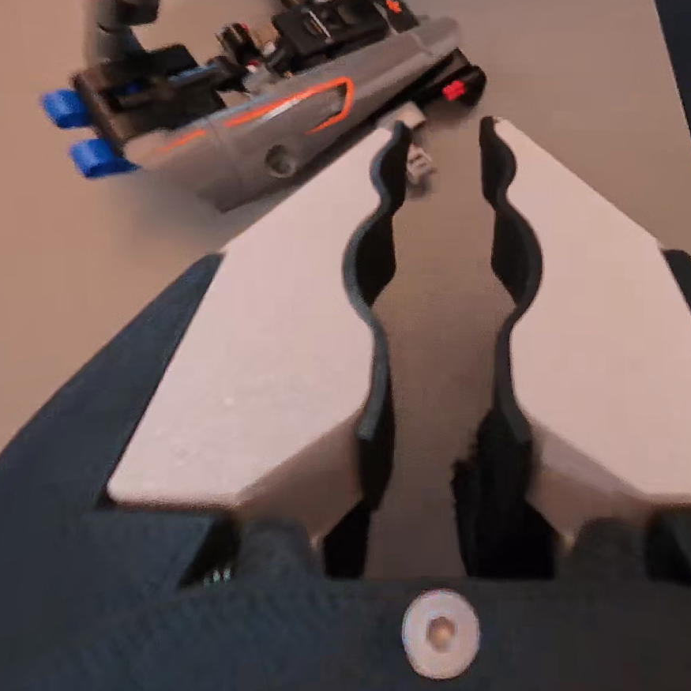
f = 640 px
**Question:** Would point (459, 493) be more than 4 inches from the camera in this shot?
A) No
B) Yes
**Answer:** B

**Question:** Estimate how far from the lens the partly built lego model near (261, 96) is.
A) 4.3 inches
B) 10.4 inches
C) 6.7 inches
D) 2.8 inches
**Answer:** C

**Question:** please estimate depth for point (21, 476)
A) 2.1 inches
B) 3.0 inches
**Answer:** B

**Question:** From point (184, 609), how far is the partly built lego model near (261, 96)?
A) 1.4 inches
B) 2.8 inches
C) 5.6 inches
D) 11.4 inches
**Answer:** C

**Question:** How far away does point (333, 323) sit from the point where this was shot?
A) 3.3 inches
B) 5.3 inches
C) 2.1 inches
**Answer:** A

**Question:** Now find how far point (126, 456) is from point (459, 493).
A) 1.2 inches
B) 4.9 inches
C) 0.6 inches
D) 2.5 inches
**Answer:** B

